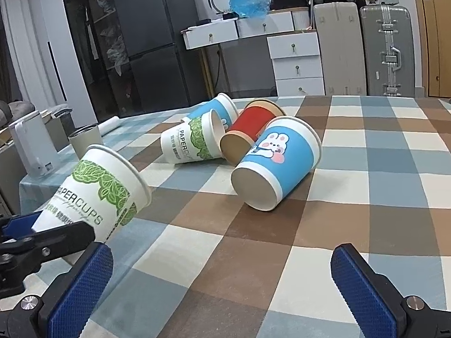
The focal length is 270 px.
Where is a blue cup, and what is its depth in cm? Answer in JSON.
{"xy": [287, 149], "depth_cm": 25.2}
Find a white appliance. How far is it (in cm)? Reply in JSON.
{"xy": [37, 152], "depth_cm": 78.1}
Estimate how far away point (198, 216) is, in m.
0.282
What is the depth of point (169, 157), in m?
0.391
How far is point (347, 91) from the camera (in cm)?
155.8
